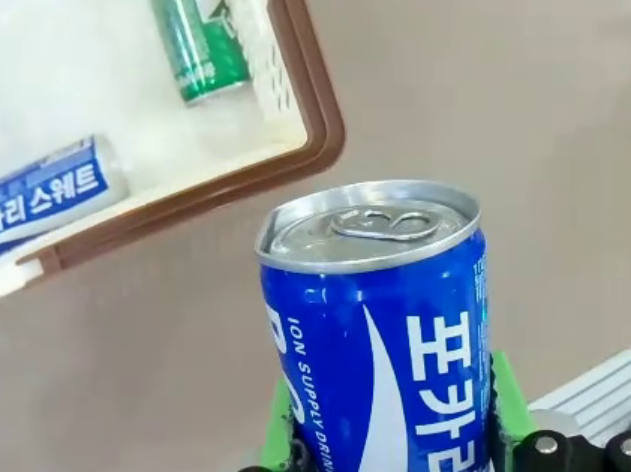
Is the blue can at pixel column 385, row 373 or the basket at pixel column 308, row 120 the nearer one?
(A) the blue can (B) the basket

(A) the blue can

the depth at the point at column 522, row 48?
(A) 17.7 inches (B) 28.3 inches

(A) 17.7 inches

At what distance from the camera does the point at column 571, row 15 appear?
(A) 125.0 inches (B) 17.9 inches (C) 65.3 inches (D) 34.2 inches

(B) 17.9 inches

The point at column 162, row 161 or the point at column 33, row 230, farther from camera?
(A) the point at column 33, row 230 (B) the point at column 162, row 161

(B) the point at column 162, row 161

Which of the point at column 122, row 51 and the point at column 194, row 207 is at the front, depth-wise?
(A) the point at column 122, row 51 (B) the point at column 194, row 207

(B) the point at column 194, row 207

